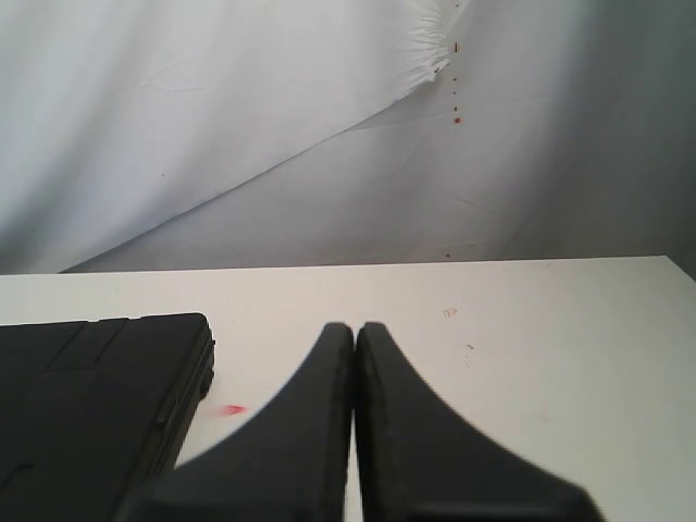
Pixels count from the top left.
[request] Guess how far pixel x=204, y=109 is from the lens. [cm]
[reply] 86.0 centimeters.
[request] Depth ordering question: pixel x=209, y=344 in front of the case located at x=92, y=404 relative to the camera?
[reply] No.
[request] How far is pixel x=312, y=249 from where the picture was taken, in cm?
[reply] 95.7 centimeters.
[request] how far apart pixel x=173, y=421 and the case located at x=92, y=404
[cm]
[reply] 5.8 centimeters.
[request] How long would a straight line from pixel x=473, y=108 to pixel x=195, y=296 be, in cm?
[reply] 50.9 centimeters.
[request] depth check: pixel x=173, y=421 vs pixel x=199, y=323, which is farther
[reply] Pixel x=199, y=323.
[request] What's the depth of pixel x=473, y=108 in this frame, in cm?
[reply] 84.5 centimeters.
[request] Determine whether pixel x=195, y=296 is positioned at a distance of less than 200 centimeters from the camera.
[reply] Yes.
